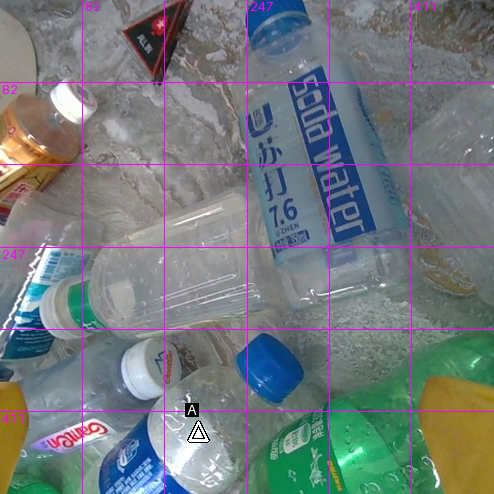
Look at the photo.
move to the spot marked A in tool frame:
1.1 centimeters left; 8.2 centimeters down; 6.0 centimeters forward.
